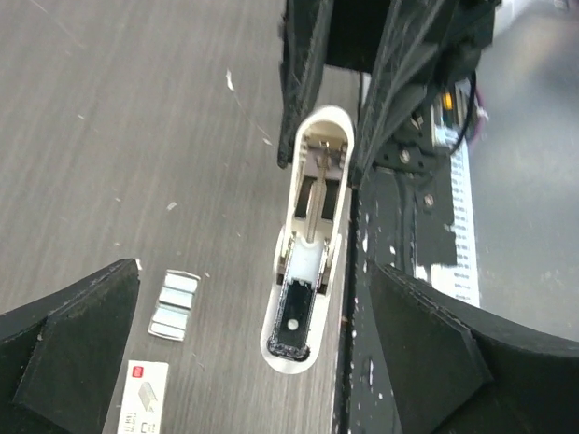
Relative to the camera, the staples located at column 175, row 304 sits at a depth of 336 millimeters.
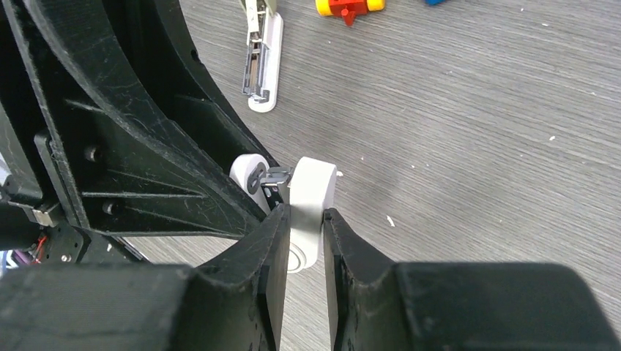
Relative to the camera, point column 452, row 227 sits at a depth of 257 millimeters.
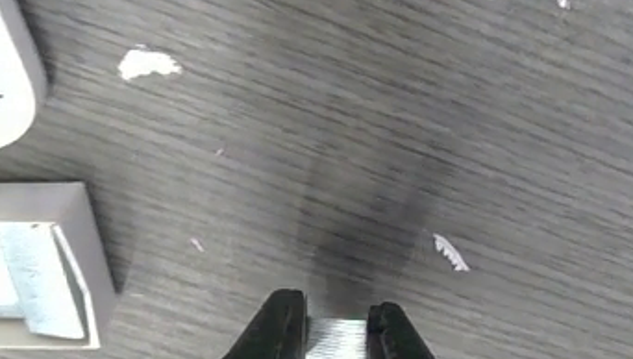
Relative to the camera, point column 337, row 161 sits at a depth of 142 millimeters.
